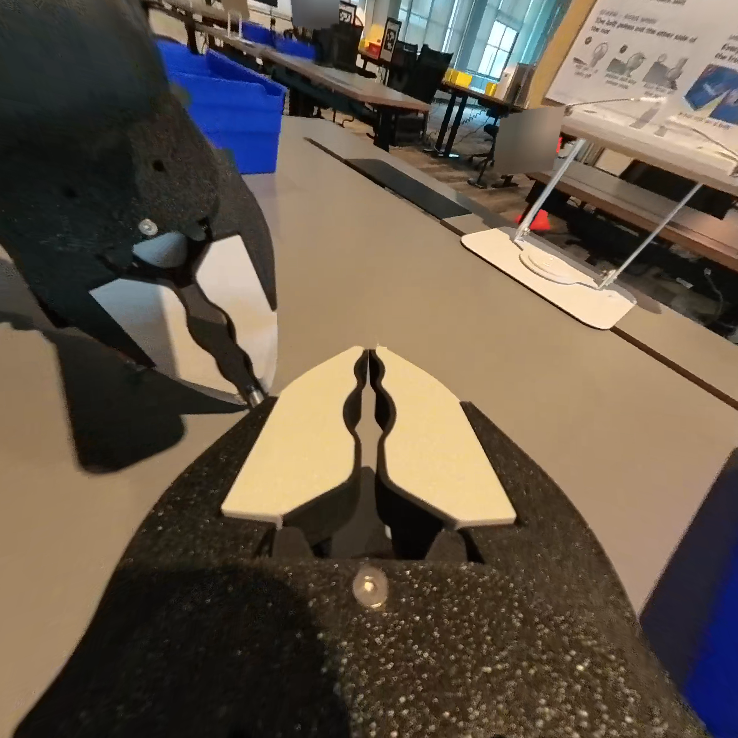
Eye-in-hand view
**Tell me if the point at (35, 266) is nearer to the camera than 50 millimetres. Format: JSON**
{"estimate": false}

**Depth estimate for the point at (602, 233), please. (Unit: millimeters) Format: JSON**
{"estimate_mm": 1573}

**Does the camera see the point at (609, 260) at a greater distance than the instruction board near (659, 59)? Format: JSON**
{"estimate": true}

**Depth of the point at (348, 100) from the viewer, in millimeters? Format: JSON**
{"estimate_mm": 2148}

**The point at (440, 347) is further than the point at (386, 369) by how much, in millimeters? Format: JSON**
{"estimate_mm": 173}

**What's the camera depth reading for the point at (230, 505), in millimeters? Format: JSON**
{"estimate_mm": 64}

